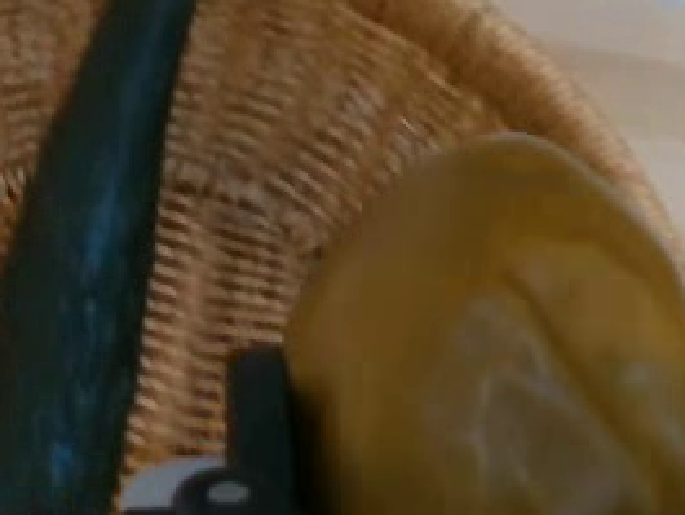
Taking depth into account, what's the distance between the yellow-brown potato at [518, 405] and the spot at pixel [192, 151] in centimetres? Round it. Say it as you would aloud.
=> twenty-six centimetres
how far is the spot at pixel [663, 410] from the spot at pixel [476, 472] in real life
Report lengths in centimetres. Round it. Say it as you would aloud.
=> two centimetres
Which object lies further away from the lens, the spot at pixel [192, 151] or the spot at pixel [417, 262]?
=> the spot at pixel [192, 151]
The spot at pixel [476, 472] and the spot at pixel [29, 125]: which of them is farther from the lens?
=> the spot at pixel [29, 125]
Find the depth of the spot at pixel [598, 410]. Report lengths in centimetres. Round it. Say it as you would aloud.
=> sixteen centimetres
Under 8 centimetres from the camera, the yellow-brown potato at [518, 405]?
=> no
If you measured straight from the spot at pixel [370, 451] to the spot at pixel [598, 410] with a ruler, what would you get in centimetres? Round it. Say it as you would aloud.
=> two centimetres
Say the depth of the spot at pixel [663, 410]. Report lengths in centimetres. Round it. Say it as you would aloud.
=> sixteen centimetres
